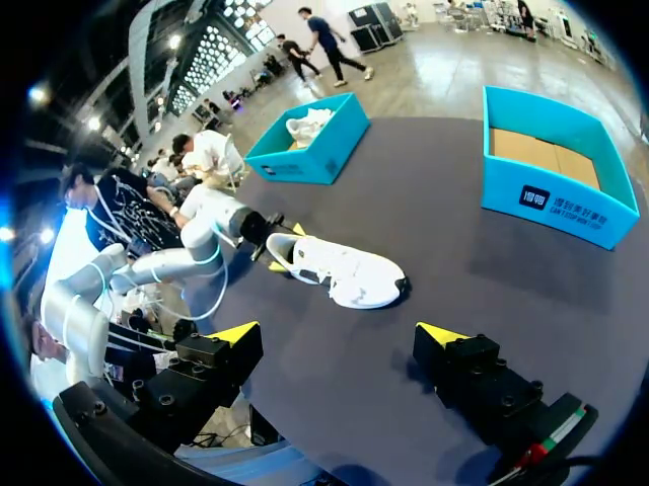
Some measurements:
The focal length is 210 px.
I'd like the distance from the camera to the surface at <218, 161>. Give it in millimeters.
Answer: 1845 millimeters
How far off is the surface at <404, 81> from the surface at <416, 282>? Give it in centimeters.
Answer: 308.3 centimeters
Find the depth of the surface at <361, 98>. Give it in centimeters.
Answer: 239.2 centimeters
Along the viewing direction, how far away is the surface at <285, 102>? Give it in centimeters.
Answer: 378.6 centimeters
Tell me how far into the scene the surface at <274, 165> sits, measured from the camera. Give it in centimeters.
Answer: 64.2 centimeters
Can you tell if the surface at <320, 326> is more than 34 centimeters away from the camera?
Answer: yes
